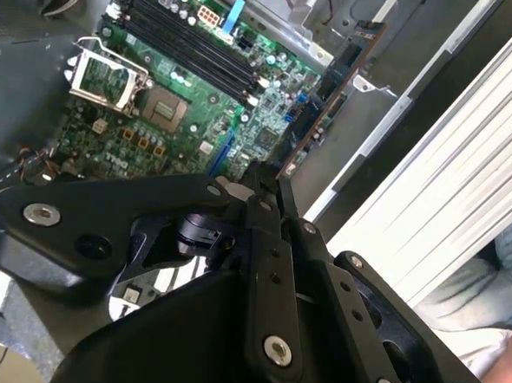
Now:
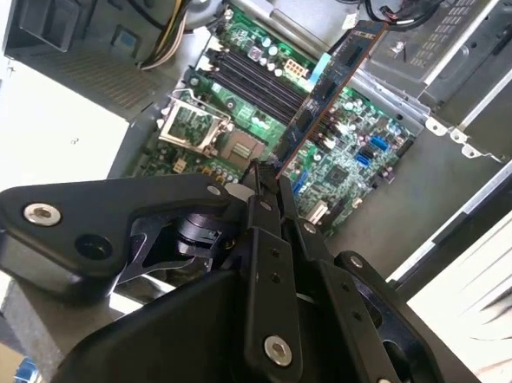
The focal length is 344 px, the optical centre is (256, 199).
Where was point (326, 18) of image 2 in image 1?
out of view
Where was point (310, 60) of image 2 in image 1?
[224, 7]
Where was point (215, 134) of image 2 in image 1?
[133, 91]
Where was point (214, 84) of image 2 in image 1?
[128, 35]
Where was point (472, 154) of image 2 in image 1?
[365, 88]
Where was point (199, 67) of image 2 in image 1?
[107, 14]
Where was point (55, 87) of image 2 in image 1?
out of view
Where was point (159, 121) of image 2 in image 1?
[66, 73]
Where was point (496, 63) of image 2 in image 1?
[422, 12]
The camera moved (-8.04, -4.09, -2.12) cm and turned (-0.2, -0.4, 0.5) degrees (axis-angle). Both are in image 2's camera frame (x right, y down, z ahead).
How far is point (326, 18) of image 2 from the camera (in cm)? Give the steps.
In image 1: out of view, so can't triangulate
Depth by eye ≈ 33.9 cm
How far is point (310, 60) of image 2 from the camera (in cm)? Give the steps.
In image 1: (224, 7)
Lens distortion: small
With the camera's turn undone = (224, 7) rotated by (0.2, 0.4, -0.5) degrees = (225, 6)
Shift in x = 225 − 310 = -85 px
Pixels from centre = 225 − 256 = -31 px
Depth = (focal length × move right − pixels from centre × move ahead) / shift = (344 × (-8.04) − (-31) × (-2.12)) / (-85) = (-2765.76 − 65.72) / (-85) = -2831.48 / (-85) = 33.3 cm
